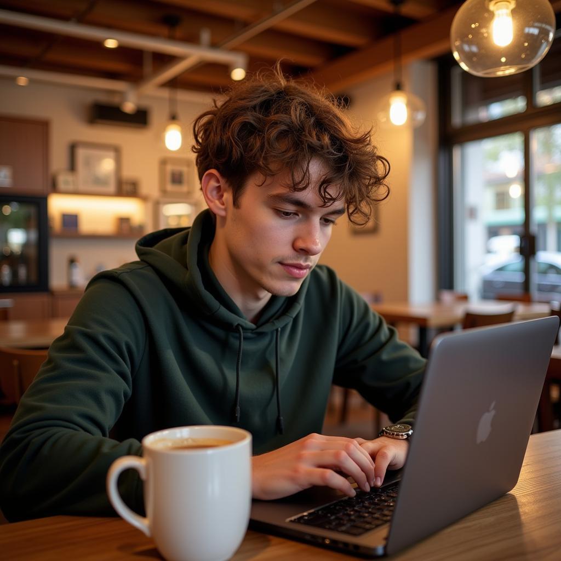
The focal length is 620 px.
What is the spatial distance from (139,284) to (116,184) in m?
5.88

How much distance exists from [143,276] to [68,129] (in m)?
5.88

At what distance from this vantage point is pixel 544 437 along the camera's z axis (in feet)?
3.74

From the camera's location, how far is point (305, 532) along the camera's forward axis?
667 mm

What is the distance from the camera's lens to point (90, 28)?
4609 mm

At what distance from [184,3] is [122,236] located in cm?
276

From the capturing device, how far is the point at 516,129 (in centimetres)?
526

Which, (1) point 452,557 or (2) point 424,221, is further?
(2) point 424,221

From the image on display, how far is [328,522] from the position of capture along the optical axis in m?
0.70

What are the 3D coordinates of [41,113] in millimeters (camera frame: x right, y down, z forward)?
(-2469, -1728, 6352)

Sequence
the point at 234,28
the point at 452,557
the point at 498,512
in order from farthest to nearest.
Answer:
the point at 234,28 > the point at 498,512 > the point at 452,557

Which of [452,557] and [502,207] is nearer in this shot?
[452,557]

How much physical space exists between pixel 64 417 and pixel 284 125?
0.63 meters

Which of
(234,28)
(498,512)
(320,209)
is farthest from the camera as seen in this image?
(234,28)

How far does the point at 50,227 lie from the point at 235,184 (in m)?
5.53

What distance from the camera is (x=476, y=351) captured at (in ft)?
2.06

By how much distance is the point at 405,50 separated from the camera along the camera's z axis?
17.9ft

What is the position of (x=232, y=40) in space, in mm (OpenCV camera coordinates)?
(-394, -1968, 5051)

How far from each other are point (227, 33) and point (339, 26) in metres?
0.99

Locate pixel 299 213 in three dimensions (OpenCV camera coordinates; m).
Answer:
(0.03, -0.12, 1.09)

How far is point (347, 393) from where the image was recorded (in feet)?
13.6

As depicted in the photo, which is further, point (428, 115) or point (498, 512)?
point (428, 115)

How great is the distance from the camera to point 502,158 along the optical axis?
217 inches
